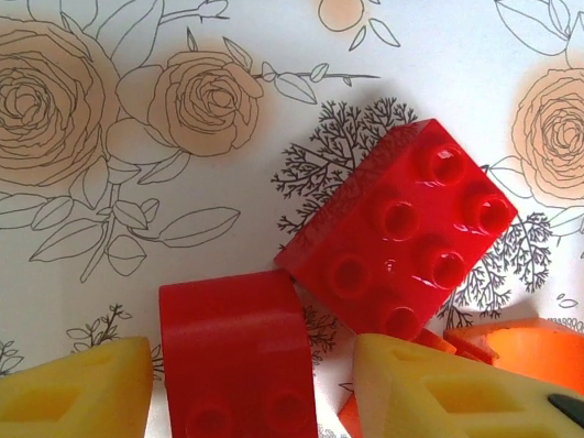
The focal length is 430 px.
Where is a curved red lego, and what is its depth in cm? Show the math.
Pixel: (235, 368)
Edge pixels: (165, 377), (311, 364)
Size in the image = √((311 - 165)² + (377 - 364)²) = 147 px
Physical size ≈ 3.1 cm
Depth = focal length × physical size / size in the image = 430 × 3.1 / 147 = 9.1 cm
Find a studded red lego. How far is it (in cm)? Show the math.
Pixel: (406, 229)
Edge pixels: (333, 311), (470, 159)
Size in the image = √((470 - 333)² + (311 - 159)²) = 205 px
Physical size ≈ 4.6 cm
Depth = focal length × physical size / size in the image = 430 × 4.6 / 205 = 9.6 cm
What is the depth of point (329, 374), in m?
0.114
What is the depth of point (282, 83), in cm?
10.8
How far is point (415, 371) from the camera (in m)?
0.072
